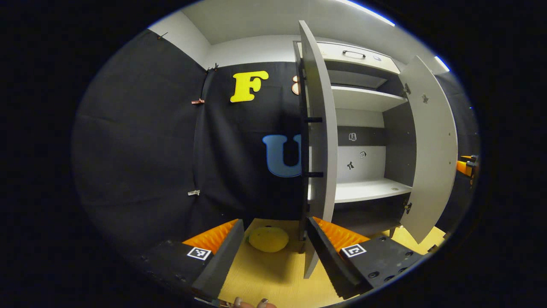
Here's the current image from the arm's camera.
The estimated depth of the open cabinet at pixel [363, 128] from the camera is 0.595 m.
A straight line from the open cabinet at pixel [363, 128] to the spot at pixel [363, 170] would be 0.255 m long.
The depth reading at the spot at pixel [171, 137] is 0.622 m.
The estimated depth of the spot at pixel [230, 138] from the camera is 0.884 m.
